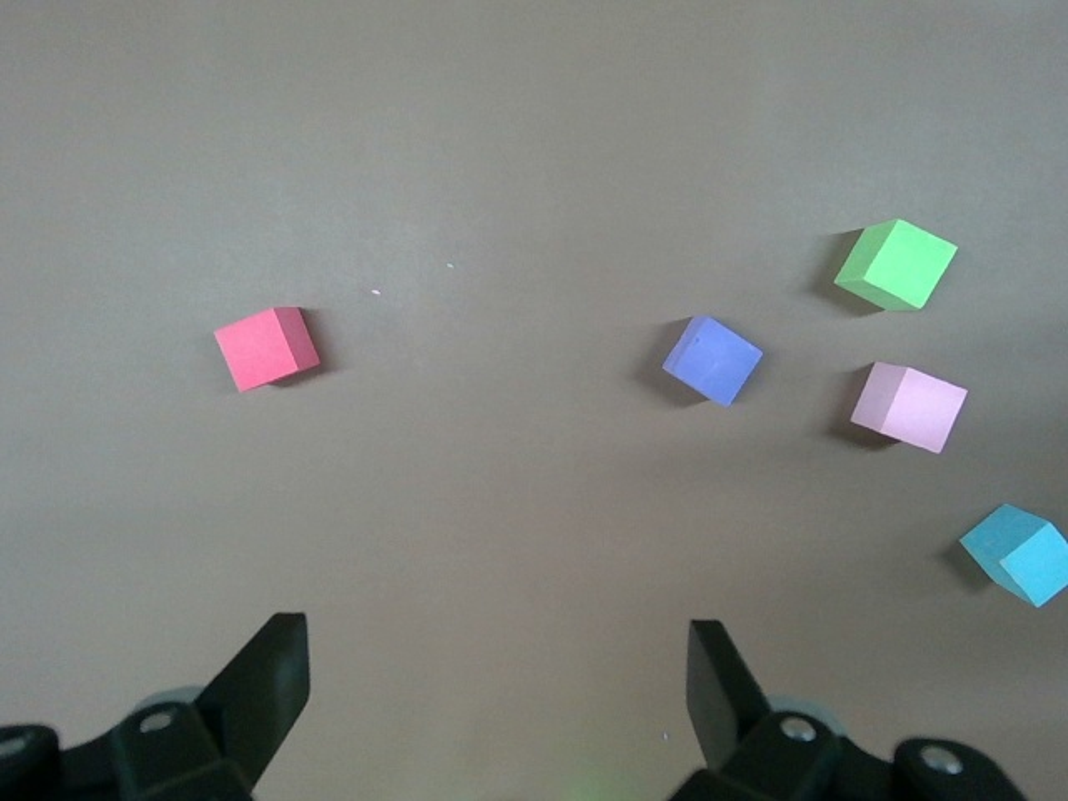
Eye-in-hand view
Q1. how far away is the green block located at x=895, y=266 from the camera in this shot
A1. 0.559 m

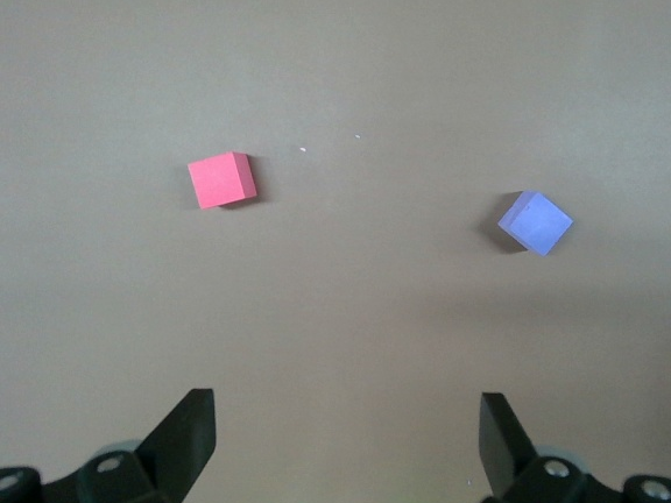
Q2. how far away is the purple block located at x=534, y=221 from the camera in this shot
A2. 0.569 m

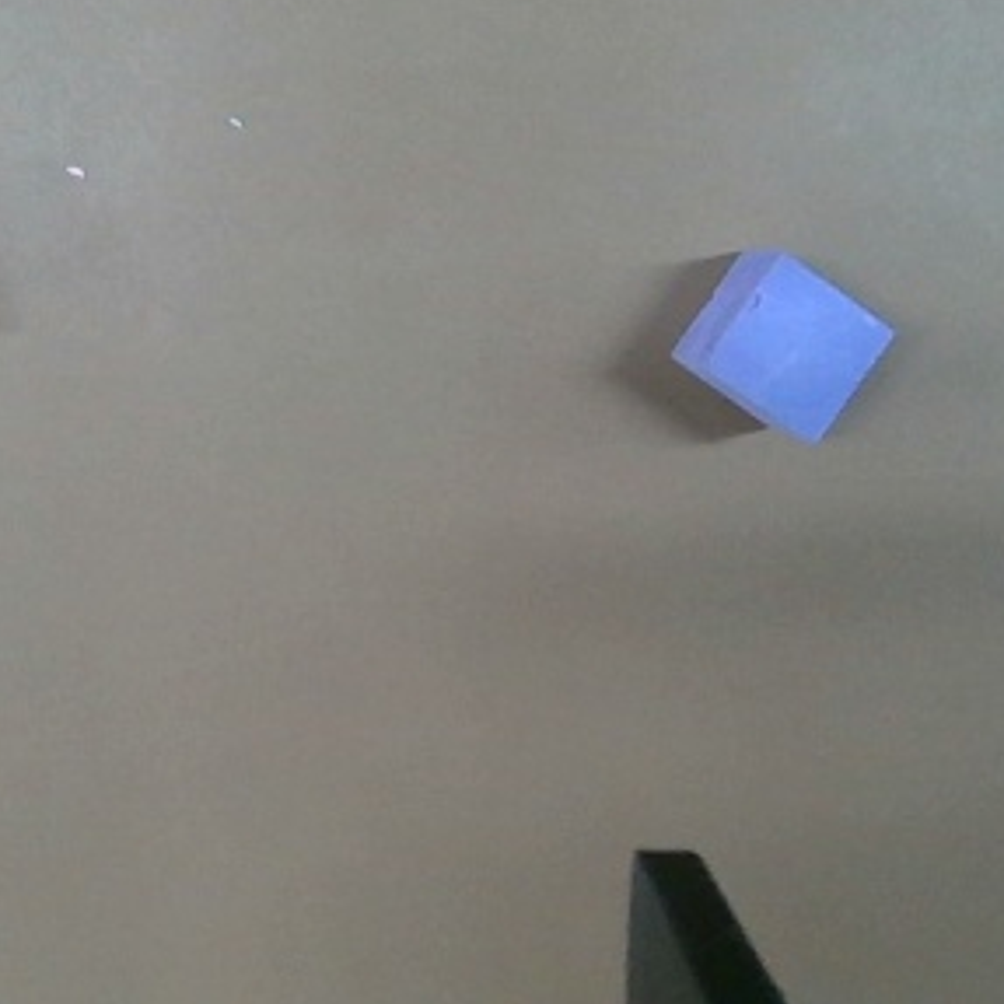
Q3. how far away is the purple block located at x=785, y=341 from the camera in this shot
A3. 0.569 m

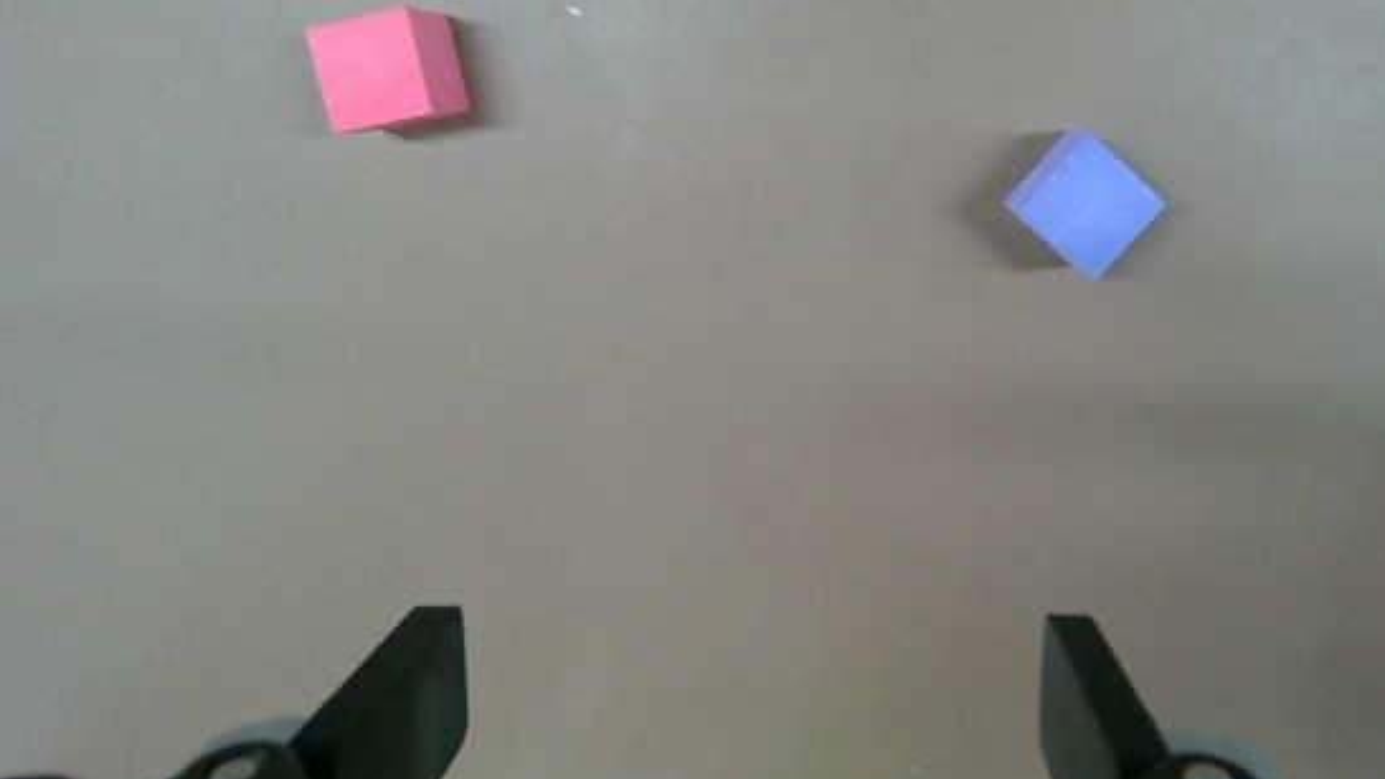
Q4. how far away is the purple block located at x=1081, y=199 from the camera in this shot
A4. 0.548 m

